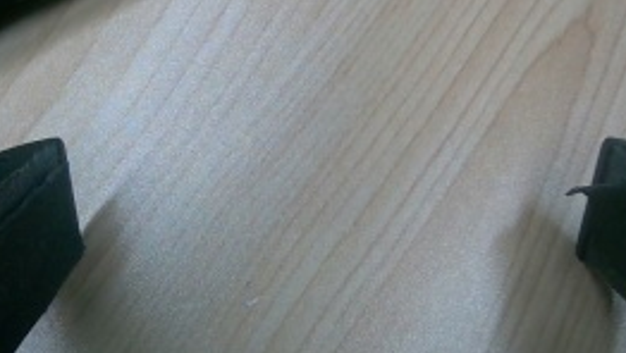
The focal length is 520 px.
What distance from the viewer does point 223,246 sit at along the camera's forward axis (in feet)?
0.371

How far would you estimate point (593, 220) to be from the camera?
0.298 feet

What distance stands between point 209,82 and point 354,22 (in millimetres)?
39

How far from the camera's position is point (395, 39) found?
128 mm

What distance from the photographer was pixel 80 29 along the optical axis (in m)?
0.125

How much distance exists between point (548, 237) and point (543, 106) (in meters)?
0.030

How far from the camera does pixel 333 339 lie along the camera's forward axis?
0.110 m

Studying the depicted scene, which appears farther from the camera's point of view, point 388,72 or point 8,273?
point 388,72

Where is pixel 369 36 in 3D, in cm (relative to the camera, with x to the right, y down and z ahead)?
(1.4, -3.4, 12.7)

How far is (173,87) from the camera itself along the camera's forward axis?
121mm

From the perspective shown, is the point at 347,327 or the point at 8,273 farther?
the point at 347,327

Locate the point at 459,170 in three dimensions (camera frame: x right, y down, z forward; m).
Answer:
(0.033, -0.001, 0.119)

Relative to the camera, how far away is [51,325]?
0.109 m

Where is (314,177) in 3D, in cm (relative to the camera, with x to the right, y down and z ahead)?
(0.0, 0.0, 11.7)

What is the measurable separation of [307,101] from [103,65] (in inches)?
1.97

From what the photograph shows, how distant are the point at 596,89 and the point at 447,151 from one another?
3.9 cm

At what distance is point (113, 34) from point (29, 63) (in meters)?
0.021

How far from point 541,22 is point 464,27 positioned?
0.019 metres

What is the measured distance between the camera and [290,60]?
124 mm

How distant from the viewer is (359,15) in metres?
0.130
